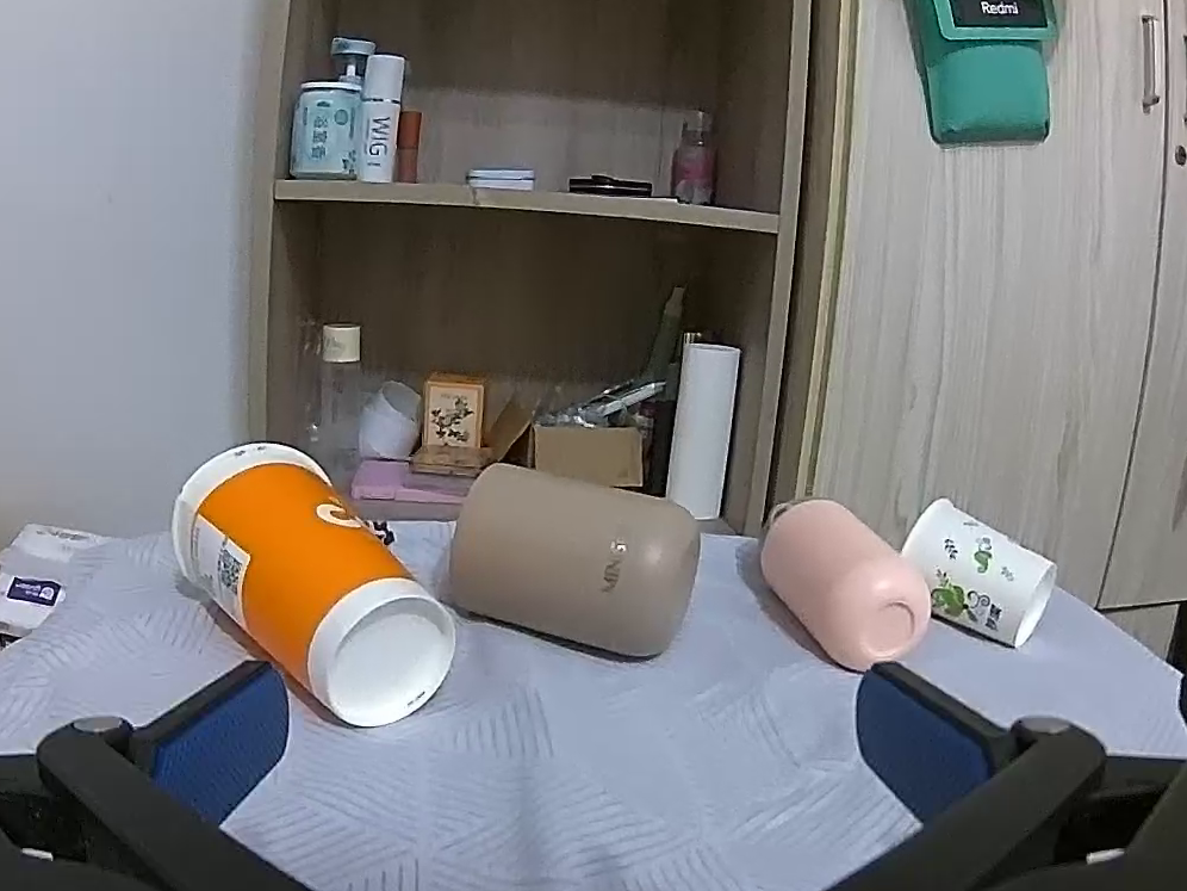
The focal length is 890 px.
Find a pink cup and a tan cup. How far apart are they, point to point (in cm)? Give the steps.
Pink cup: at (845, 580), depth ≈ 40.5 cm
Tan cup: at (577, 558), depth ≈ 39.1 cm
Offset across the image ≈ 12.8 cm
Depth offset = 40.5 - 39.1 = 1.4 cm
Total distance = sqrt(offset across the image^2 + depth offset^2) = sqrt(12.8^2 + 1.4^2) = 12.9 cm
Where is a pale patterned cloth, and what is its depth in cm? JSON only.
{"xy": [553, 800], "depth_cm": 29.5}
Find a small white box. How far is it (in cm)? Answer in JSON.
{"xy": [35, 580], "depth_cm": 86.5}
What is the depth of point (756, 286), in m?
0.839
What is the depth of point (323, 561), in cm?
33.7
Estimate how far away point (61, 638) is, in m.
0.357
